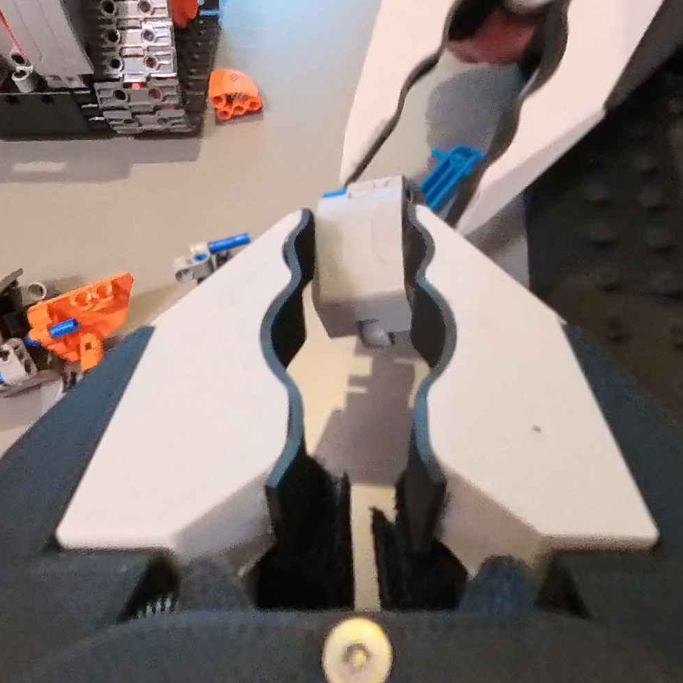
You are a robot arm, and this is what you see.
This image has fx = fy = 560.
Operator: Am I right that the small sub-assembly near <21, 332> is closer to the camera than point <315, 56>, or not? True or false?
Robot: true
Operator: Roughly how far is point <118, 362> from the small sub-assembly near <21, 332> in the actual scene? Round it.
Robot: about 14 cm
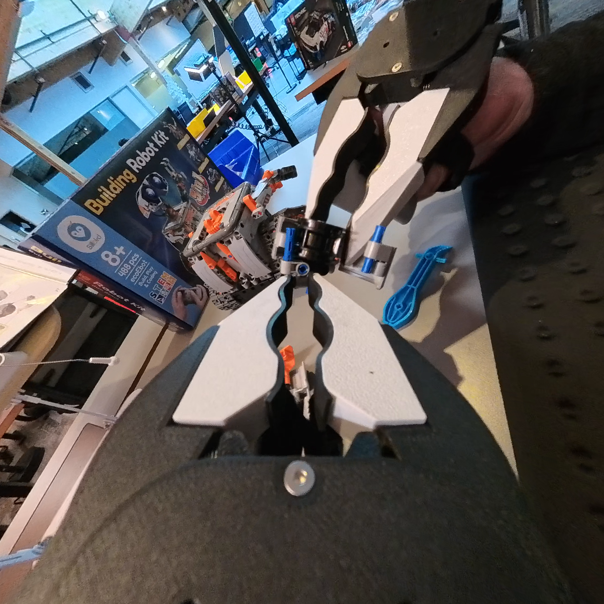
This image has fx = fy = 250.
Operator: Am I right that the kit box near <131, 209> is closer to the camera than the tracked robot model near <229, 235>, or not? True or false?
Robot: false
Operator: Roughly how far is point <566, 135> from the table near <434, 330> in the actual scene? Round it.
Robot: about 18 cm
